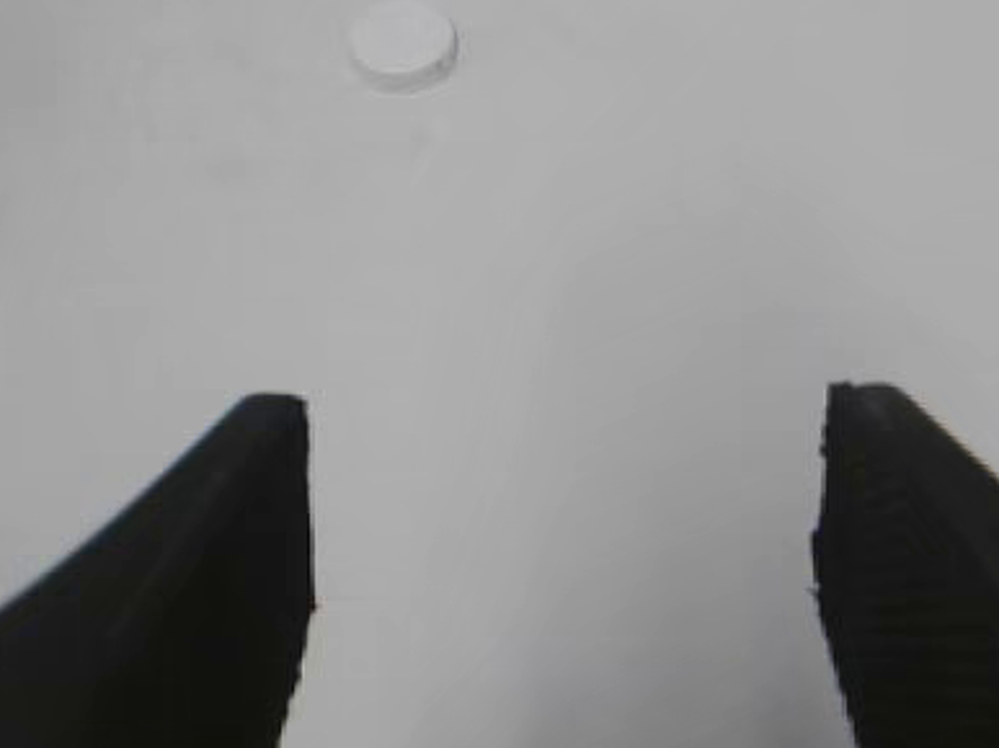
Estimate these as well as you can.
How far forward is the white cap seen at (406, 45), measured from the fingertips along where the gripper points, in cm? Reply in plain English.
35.2 cm from the fingertips.
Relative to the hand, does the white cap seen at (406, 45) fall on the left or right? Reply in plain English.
That's left.
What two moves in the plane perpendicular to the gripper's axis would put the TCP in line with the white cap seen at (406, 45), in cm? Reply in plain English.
You'd move 5.4 cm to the left and 6.1 cm down.
